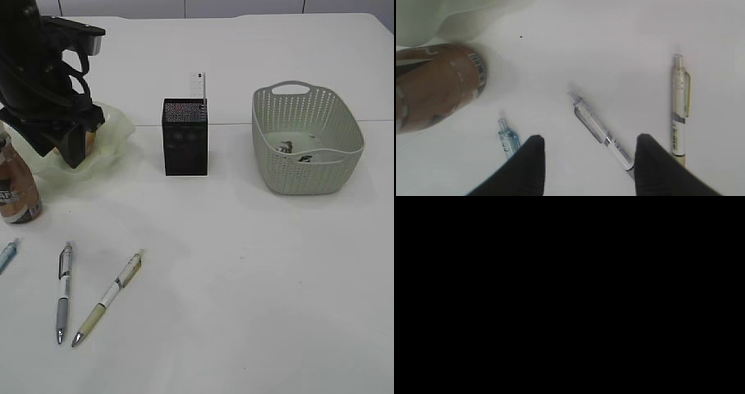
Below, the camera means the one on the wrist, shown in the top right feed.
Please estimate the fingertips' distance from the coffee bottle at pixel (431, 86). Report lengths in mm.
~126 mm
